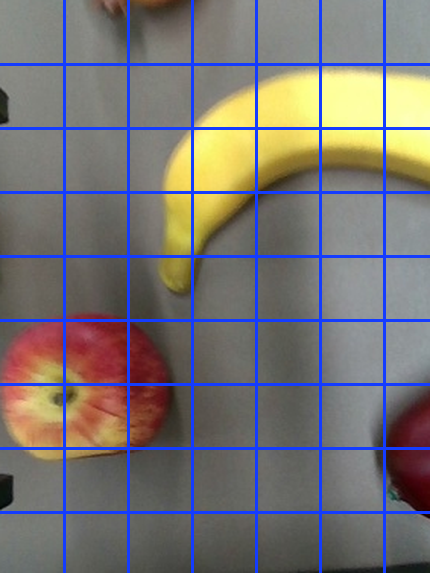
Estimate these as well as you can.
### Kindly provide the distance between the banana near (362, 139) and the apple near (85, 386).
Around 0.149 m, point to point.

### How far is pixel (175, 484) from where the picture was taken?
Depth: 0.287 m.

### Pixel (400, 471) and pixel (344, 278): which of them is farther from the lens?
That's pixel (344, 278).

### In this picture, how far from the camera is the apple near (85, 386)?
0.239 m, roughly.

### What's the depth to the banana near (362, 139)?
Depth: 0.239 m.

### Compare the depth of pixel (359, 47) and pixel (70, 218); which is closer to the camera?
Pretty sure it's pixel (359, 47).

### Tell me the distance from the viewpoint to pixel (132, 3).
It's about 0.291 m away.

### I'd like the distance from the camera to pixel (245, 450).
The camera is 0.277 m from pixel (245, 450).

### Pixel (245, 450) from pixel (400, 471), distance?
Close to 0.082 m.

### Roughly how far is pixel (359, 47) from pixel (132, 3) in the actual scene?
The distance is about 0.108 m.

